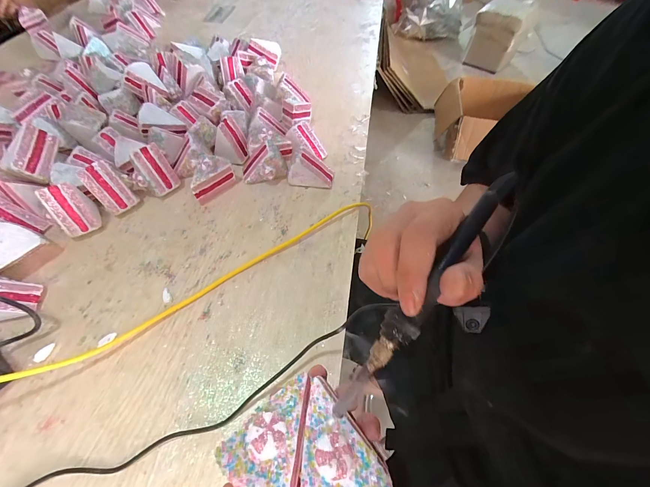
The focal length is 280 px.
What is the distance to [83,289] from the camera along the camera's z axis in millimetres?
450

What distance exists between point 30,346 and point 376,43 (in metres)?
1.170

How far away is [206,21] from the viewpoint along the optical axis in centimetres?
101.8

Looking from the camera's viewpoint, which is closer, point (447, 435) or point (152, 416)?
point (447, 435)

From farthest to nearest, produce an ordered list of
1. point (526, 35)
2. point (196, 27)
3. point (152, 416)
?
point (526, 35), point (196, 27), point (152, 416)

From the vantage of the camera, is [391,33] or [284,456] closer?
[284,456]

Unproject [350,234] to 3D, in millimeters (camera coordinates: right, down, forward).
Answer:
(46, -16, 521)

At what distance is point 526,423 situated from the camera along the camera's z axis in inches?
9.14

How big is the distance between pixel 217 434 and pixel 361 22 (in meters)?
1.259

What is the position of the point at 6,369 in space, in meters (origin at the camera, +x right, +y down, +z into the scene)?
(-0.417, 0.164, 0.373)

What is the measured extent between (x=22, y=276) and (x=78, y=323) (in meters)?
0.151

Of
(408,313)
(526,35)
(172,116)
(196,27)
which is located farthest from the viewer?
(526,35)

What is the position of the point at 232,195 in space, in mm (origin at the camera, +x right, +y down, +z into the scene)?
(-184, -96, 571)

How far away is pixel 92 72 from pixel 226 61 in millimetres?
307

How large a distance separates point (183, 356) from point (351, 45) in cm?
102.3

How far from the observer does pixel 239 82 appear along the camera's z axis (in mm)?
688

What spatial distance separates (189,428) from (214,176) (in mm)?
403

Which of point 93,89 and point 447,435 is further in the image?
point 93,89

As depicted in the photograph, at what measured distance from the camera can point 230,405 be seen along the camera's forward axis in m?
0.361

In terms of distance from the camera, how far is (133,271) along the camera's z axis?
46.8cm

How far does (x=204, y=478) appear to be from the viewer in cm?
32.1

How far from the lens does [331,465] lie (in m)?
0.192

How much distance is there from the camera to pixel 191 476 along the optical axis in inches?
12.69
